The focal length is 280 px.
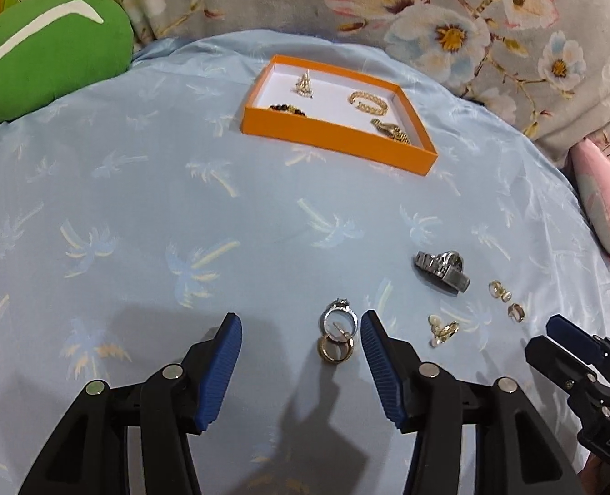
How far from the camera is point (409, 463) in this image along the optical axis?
0.330ft

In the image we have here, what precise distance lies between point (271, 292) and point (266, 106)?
0.243 metres

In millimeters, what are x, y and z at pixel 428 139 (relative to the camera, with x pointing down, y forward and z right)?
(-124, 283, 143)

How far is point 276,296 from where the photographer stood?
5.88 inches

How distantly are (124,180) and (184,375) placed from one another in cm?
17.3

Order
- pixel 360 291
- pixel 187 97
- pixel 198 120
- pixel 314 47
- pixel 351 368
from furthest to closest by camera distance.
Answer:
1. pixel 314 47
2. pixel 187 97
3. pixel 198 120
4. pixel 360 291
5. pixel 351 368

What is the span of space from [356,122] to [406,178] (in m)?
0.108

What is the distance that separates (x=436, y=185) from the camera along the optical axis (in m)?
0.276

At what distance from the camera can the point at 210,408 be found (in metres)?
0.070

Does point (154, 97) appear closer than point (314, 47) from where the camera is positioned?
Yes

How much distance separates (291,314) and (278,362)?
0.028 meters

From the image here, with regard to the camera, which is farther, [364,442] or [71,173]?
[71,173]

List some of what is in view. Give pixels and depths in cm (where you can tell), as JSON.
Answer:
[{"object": "gold bracelet", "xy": [369, 102]}, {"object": "gold ring", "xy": [334, 348]}, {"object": "silver watch", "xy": [442, 268], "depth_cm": 17.4}, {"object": "green cushion", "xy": [46, 54]}, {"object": "silver ring", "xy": [338, 318]}, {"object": "orange tray", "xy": [337, 136], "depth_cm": 25.4}]

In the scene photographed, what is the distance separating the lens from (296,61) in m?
0.360

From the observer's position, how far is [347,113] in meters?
0.333

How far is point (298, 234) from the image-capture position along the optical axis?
183 millimetres

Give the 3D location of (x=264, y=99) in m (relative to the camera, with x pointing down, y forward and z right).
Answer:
(-0.184, 0.311, -0.050)

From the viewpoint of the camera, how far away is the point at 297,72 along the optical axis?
0.373 m
